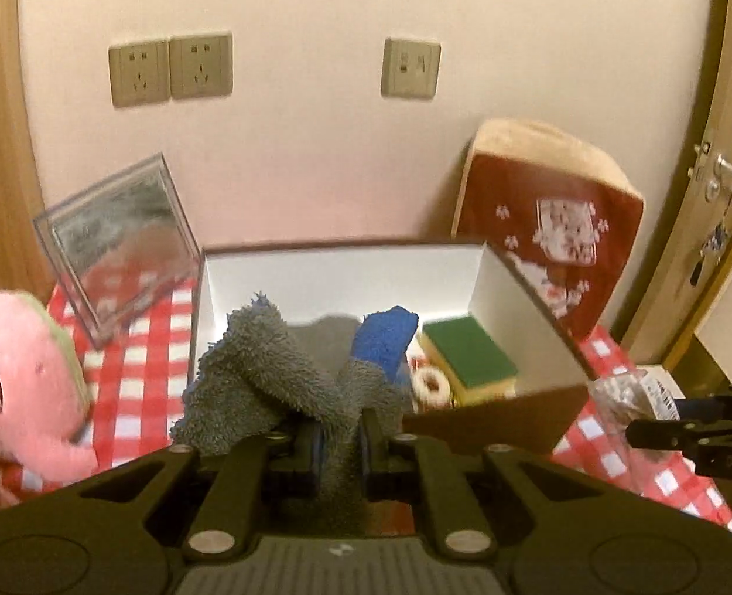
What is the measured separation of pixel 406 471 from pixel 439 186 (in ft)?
2.187

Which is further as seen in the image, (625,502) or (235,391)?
(235,391)

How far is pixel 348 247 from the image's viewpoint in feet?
1.613

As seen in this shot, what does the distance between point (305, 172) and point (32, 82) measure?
0.441 meters

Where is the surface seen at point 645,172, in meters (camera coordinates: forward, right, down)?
(0.812, 0.635, -0.283)

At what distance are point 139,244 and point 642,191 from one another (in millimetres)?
1008

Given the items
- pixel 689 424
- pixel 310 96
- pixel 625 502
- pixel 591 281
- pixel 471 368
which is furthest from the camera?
pixel 310 96

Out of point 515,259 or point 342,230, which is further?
point 342,230

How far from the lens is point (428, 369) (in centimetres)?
47.2

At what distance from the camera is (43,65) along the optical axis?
16.27 inches

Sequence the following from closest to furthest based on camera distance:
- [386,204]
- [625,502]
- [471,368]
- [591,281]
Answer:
[625,502]
[471,368]
[591,281]
[386,204]

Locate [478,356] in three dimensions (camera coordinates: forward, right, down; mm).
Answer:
(476, 127, 65)

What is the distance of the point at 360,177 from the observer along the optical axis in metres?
0.663

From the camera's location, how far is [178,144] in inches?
21.74

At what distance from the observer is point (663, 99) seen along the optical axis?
2.328 ft

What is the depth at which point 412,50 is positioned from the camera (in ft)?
1.838

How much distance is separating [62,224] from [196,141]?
232 mm

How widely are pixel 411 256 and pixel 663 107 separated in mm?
730

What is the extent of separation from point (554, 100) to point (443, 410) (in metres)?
0.626

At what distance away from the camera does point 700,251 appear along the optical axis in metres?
0.778

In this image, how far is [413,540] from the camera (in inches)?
2.38

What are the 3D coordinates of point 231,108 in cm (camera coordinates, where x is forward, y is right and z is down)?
(54.7, -18.3, -26.5)

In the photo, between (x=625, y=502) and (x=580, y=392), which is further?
(x=580, y=392)
